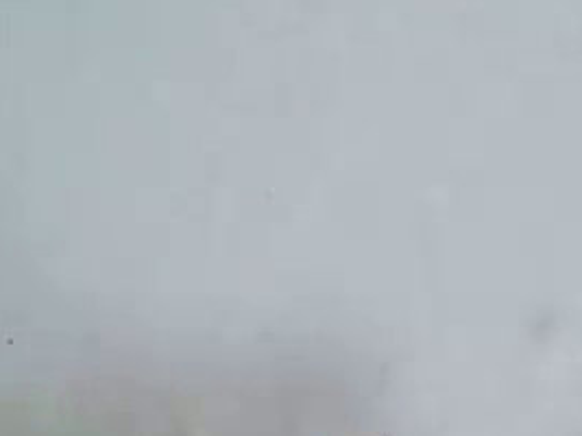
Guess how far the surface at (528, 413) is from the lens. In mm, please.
191
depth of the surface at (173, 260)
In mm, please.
210
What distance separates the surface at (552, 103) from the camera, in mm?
233
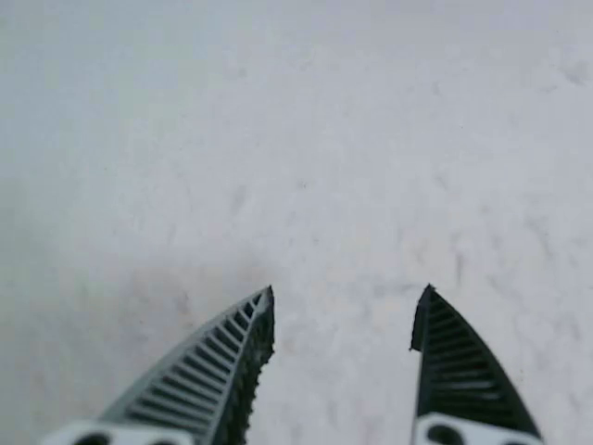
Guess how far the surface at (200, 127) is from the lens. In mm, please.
218
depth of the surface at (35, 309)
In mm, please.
175
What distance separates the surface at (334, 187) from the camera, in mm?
207
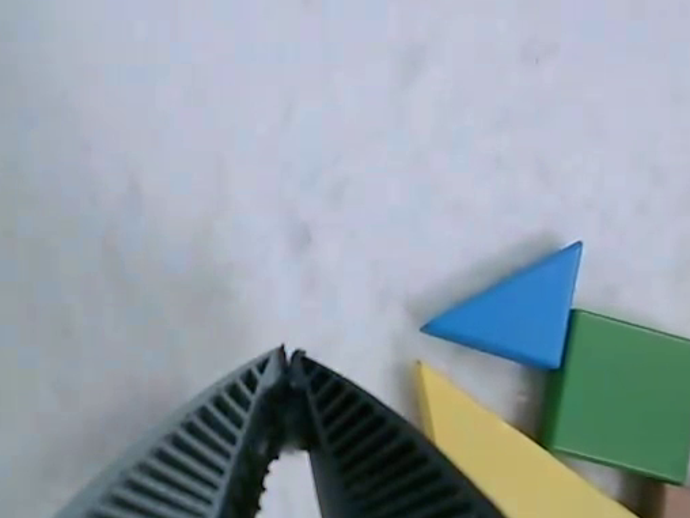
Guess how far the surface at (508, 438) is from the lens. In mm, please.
139
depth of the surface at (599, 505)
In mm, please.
137
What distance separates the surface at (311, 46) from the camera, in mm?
160
